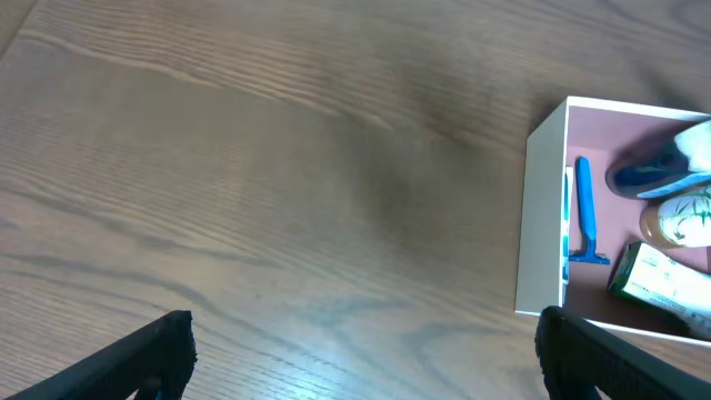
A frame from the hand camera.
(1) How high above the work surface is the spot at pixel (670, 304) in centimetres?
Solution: Its height is 3.7 cm.
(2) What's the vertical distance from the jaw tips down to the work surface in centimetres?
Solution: The tips are 28.1 cm up.
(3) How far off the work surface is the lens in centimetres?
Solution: The camera is at 38.1 cm.
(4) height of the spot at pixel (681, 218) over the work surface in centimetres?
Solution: It's 6.5 cm up.
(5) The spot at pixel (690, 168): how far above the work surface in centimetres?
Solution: Its height is 10.0 cm.
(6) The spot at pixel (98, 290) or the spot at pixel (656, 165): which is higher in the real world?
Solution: The spot at pixel (656, 165) is higher.
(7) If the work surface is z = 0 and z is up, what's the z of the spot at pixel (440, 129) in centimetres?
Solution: Its height is 0.0 cm.
